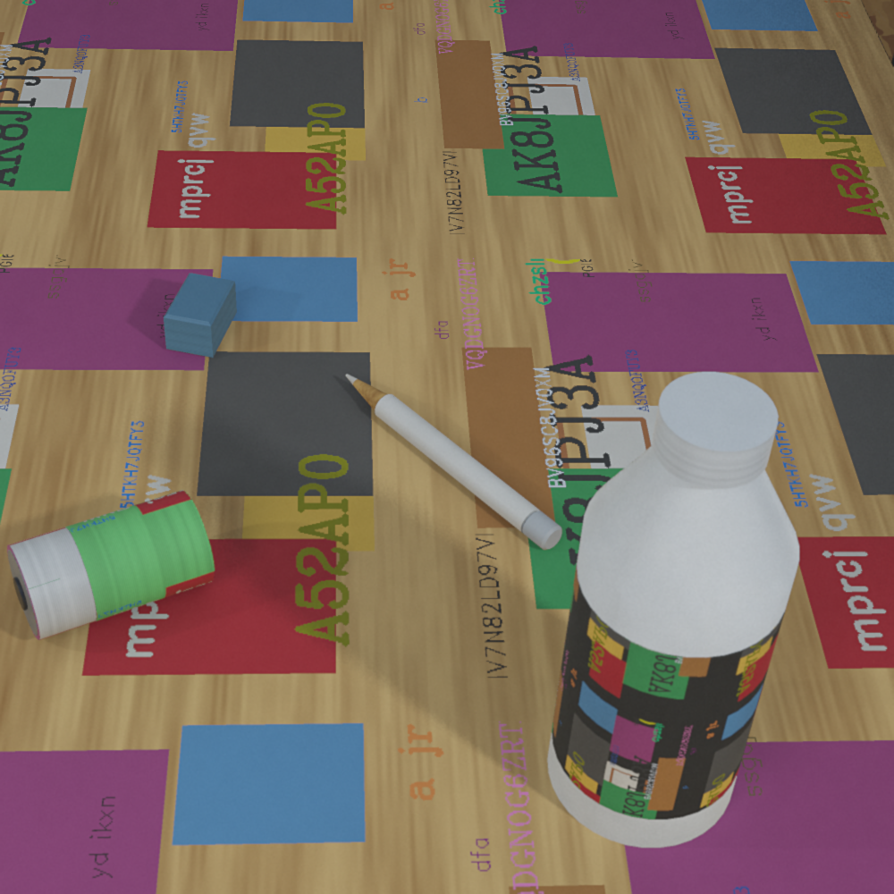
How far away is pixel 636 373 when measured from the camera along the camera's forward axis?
65.1 centimetres

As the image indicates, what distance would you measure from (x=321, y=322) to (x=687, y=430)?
0.291m

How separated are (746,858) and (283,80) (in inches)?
18.52

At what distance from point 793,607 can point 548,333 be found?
166 millimetres

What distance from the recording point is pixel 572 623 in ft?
1.497

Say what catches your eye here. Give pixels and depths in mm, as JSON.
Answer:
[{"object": "block", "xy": [200, 315], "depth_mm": 635}, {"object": "battery", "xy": [111, 563], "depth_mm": 524}]

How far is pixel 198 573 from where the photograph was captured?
539 mm

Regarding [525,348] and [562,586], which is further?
[525,348]

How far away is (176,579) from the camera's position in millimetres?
536

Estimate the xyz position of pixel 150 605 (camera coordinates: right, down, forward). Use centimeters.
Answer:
(-10.1, 5.4, 55.0)

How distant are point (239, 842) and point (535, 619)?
0.427 feet

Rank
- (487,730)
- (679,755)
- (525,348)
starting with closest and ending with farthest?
(679,755) < (487,730) < (525,348)

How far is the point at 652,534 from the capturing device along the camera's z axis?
1.363ft

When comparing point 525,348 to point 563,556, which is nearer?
point 563,556

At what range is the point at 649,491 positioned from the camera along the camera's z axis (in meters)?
0.416

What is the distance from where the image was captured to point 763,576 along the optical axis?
41.9cm

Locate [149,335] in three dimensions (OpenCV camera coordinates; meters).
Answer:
(-0.121, -0.045, 0.653)

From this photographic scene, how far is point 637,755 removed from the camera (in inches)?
18.08
